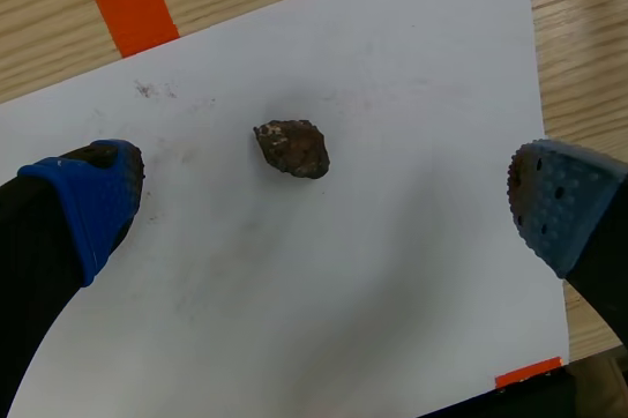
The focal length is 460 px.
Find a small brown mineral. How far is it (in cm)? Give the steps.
Position in the image: (292, 144)
Endpoints: (261, 149), (326, 149)
Apparent span = 326 - 261 = 65 px
Actual span ≈ 2.1 cm
Distance from the camera = focal length × actual span / apparent span = 460 × 2.1 / 65 = 14.9 cm
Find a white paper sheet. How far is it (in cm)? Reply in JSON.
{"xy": [365, 297], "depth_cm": 19.6}
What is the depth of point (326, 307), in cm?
19.5
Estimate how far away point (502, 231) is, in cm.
19.1
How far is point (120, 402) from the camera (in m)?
0.201
